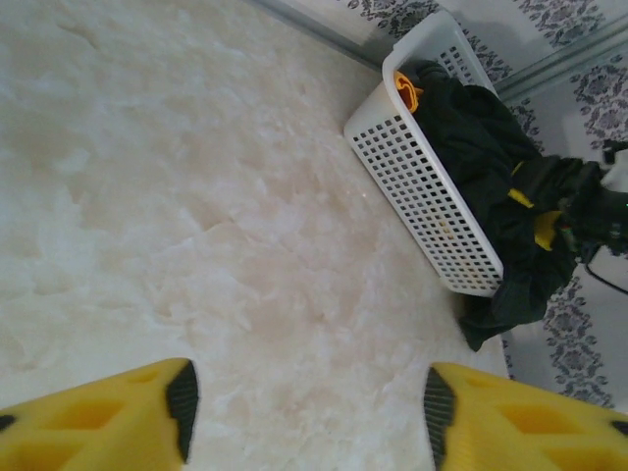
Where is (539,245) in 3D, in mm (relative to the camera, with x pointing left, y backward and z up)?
(-271, -448, -8)

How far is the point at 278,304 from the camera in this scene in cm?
35.0

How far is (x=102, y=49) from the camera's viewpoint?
30.0cm

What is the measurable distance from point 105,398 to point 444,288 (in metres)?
0.522

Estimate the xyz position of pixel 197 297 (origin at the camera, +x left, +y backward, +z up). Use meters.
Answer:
(0.086, -0.301, -0.046)

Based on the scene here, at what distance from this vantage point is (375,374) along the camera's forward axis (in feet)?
1.341

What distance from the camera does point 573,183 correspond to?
374mm

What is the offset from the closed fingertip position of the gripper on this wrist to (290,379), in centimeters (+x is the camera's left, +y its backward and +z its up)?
(1.5, -24.5, -8.9)

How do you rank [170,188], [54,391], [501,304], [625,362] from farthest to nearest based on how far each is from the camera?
[625,362]
[501,304]
[170,188]
[54,391]

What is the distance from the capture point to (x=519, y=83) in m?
0.675

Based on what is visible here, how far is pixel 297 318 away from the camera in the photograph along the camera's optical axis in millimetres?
360

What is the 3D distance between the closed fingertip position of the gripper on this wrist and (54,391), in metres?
0.210

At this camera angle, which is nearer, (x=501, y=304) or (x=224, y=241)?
(x=224, y=241)

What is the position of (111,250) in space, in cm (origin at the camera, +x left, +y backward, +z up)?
(13.7, -26.8, -0.8)

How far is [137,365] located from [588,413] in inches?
10.30

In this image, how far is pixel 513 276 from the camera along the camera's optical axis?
1.410 ft

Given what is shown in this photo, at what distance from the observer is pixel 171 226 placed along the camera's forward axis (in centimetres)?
30.1

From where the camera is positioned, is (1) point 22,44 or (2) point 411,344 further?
(2) point 411,344

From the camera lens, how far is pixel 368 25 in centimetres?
52.0

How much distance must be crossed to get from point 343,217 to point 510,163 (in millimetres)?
193

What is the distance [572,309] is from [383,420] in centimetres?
41.5

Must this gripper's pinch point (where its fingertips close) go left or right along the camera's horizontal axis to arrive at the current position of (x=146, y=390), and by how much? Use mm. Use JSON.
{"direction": "left", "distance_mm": 32}

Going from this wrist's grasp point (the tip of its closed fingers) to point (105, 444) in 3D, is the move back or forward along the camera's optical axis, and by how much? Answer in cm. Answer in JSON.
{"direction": "back", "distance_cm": 3.7}

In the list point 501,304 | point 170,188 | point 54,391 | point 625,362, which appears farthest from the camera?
point 625,362

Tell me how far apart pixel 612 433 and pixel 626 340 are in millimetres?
664

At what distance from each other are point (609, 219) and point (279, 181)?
1.054ft

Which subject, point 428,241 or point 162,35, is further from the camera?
point 428,241
